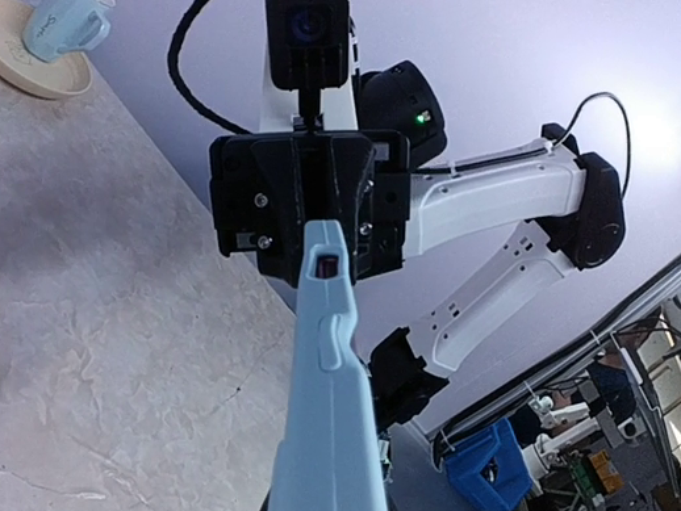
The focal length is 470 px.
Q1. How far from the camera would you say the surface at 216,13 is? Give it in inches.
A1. 25.8 inches.

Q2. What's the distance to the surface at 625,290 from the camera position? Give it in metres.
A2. 0.698 metres.

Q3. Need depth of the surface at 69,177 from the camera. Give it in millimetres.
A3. 409 millimetres.

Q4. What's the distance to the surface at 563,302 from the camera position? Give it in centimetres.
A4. 71.6 centimetres.

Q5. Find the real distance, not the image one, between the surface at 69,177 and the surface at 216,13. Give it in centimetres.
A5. 40.0 centimetres.

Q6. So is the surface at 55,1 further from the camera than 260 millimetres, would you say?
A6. Yep.

